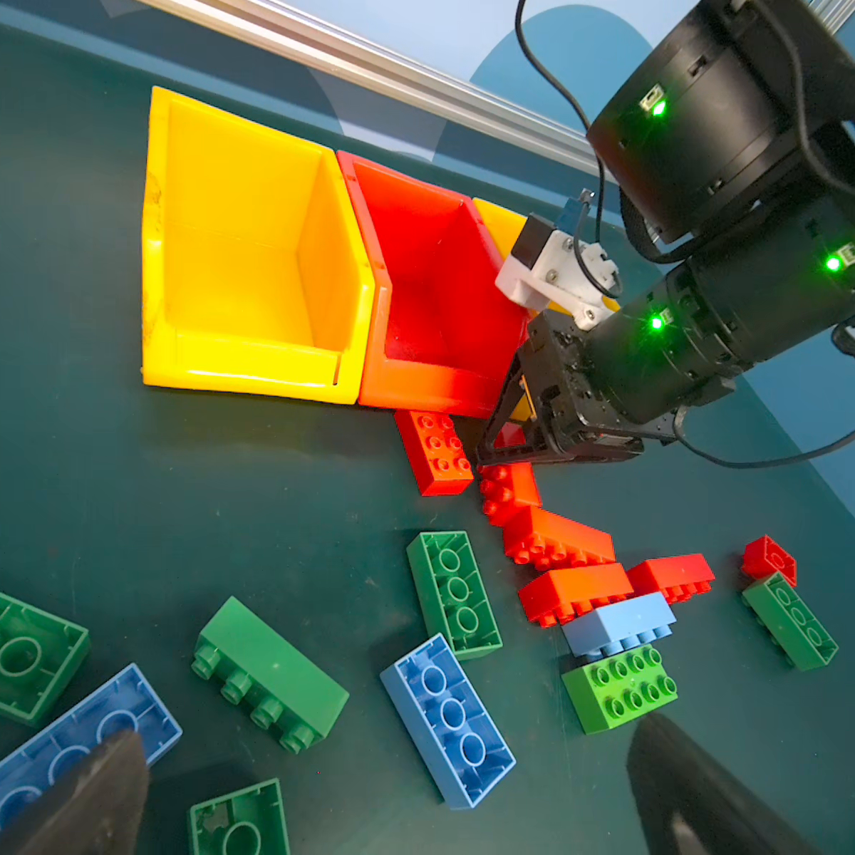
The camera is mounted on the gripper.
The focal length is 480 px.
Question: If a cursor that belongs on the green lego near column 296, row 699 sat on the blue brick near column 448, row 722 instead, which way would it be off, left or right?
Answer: right

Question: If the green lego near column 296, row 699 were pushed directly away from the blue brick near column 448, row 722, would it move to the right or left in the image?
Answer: left

